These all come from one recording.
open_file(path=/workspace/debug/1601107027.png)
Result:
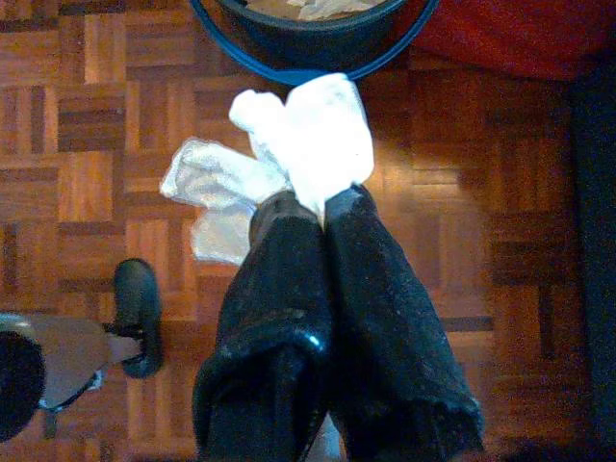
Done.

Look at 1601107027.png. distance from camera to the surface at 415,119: 658 millimetres
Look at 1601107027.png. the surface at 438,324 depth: 60 millimetres
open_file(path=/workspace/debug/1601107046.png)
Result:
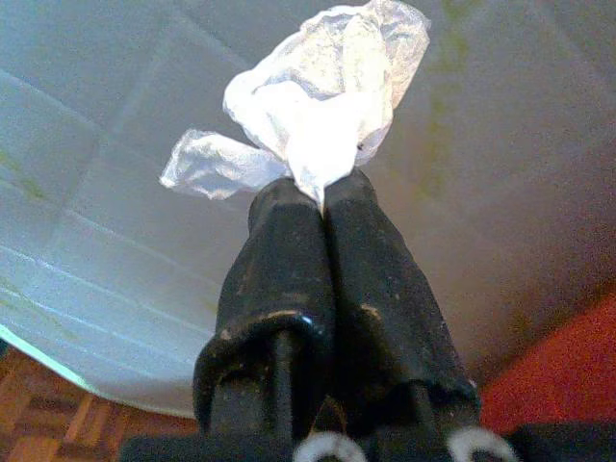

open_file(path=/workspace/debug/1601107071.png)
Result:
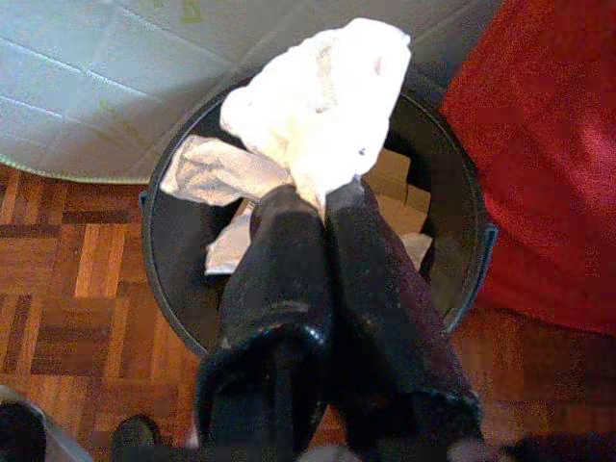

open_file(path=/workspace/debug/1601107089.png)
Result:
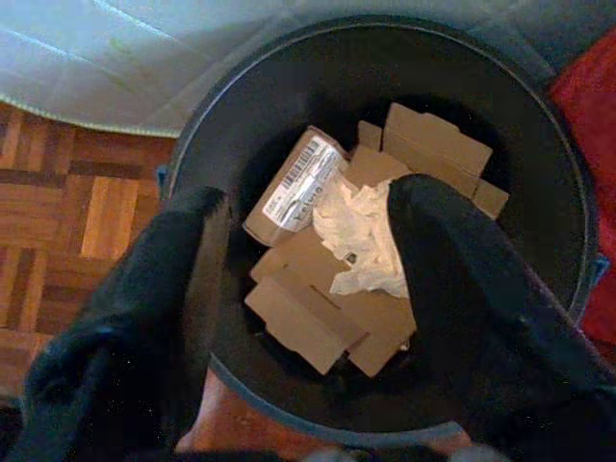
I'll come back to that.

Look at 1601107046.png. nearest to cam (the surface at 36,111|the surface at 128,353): the surface at 36,111
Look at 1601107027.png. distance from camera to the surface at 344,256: 63 millimetres
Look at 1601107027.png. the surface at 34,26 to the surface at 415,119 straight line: 692 millimetres
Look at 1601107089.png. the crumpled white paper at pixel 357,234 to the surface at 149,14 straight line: 256 millimetres
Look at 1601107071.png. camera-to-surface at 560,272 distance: 361 millimetres
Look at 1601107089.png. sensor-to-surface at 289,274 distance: 390 millimetres
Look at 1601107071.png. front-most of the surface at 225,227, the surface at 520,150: the surface at 520,150
